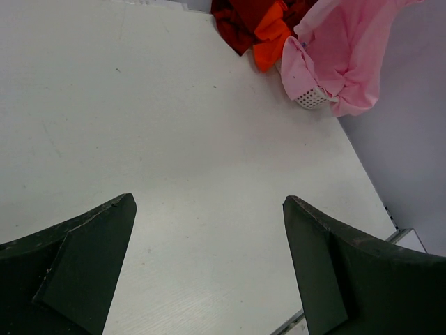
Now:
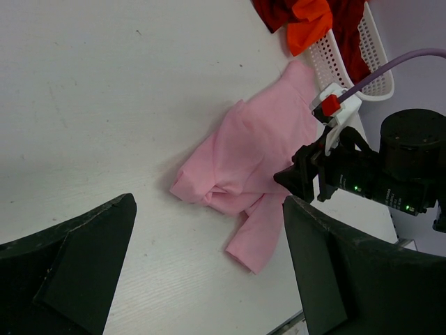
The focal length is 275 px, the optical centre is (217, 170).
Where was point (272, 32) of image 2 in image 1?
[240, 55]
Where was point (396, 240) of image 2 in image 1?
[395, 231]
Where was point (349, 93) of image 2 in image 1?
moved
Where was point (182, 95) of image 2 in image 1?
[163, 118]
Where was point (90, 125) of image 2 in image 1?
[81, 153]
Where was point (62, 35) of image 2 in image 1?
[51, 81]
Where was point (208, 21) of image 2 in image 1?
[179, 53]
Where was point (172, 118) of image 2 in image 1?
[156, 139]
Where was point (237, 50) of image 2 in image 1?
[210, 74]
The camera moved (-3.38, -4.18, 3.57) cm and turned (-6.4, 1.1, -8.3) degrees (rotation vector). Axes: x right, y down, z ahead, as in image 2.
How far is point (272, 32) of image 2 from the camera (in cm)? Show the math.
Same point in image 1: (240, 55)
Lens distortion: small
Corrected for the turn = (240, 55) rotated by (6.4, -1.1, 8.3) degrees = (255, 22)
Disparity in x = 255 - 272 = -17 px
Pixels from centre = 255 - 217 = 38 px
Depth = (focal length * move right - pixels from centre * move ahead) / disparity = (275 * (-3.38) - 38 * 3.57) / (-17) = (-929.5 - 135.66) / (-17) = -1065.16 / (-17) = 62.7 cm
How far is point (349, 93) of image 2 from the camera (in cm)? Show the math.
Same point in image 1: it moved, so can't triangulate
Estimated depth ≈ 31.4 cm
